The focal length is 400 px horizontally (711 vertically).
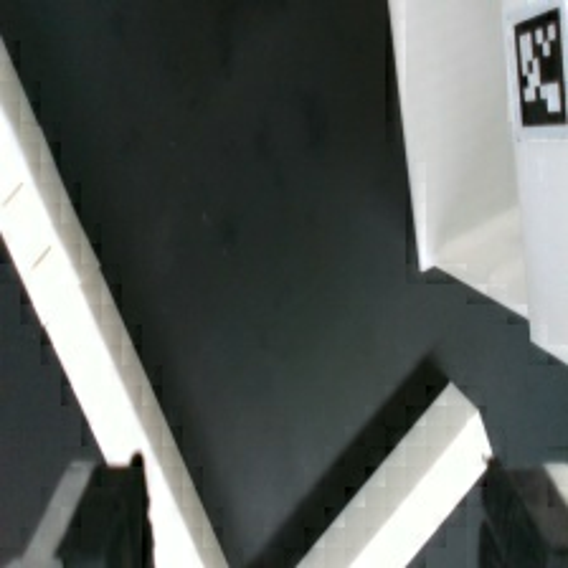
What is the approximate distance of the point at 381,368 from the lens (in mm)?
249

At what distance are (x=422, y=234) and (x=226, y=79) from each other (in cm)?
12.6

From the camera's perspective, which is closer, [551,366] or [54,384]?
[54,384]

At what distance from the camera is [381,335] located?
247 millimetres

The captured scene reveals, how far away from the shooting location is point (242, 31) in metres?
0.22

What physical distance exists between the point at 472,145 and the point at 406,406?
0.10 m

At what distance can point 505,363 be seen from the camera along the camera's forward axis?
26.1 centimetres

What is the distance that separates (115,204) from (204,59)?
2.58 inches

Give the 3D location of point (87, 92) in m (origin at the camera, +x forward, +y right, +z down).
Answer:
(0.212, -0.106, -0.055)

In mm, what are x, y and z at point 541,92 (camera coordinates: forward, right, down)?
(130, 82, -34)

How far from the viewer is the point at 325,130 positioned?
23.1 centimetres

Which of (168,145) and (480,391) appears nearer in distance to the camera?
(168,145)

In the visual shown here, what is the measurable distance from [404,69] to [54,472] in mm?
237

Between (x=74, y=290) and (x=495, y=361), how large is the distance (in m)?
0.25

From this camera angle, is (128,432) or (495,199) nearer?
(128,432)

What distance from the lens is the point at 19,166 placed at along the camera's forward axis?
0.18 m

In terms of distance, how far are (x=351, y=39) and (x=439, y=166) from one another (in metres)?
0.07

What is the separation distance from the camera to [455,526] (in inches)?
10.48

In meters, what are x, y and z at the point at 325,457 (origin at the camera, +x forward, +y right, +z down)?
(0.249, 0.024, 0.062)

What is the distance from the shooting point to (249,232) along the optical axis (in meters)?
0.23

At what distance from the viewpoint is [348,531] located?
9.45 inches
